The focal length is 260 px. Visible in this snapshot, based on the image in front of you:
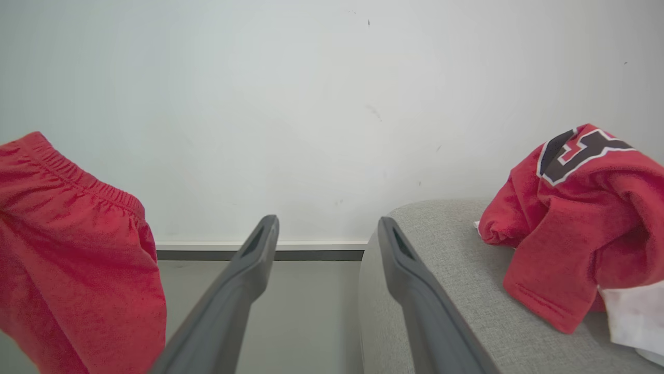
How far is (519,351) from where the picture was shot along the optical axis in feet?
0.62

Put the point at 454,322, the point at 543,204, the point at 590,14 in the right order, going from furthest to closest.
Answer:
the point at 590,14 → the point at 543,204 → the point at 454,322

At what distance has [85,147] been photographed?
1.953ft

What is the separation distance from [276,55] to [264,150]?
0.20 m

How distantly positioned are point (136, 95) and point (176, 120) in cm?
9.4

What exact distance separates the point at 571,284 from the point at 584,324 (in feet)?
0.16

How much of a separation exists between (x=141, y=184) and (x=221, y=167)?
0.23 m

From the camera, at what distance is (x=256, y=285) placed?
83 millimetres

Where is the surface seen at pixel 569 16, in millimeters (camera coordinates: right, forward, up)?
(467, 454, 374)

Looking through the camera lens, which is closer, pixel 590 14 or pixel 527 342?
pixel 527 342

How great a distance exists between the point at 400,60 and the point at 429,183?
0.972ft

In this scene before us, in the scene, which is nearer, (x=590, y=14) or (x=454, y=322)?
(x=454, y=322)

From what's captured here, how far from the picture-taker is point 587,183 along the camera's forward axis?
165 mm

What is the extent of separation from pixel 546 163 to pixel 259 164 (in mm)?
555

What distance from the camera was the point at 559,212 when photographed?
0.573 ft

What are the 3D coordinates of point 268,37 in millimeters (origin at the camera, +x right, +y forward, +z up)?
(-125, 485, 332)

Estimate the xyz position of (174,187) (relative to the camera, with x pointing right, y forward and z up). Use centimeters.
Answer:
(-41.5, 65.3, 4.9)

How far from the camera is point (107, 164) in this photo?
2.029 feet

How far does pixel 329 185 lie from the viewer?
64.8cm

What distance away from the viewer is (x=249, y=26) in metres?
0.48

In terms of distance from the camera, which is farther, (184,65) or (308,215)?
(308,215)

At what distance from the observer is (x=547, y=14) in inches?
17.90

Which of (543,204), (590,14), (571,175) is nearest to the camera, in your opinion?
(571,175)
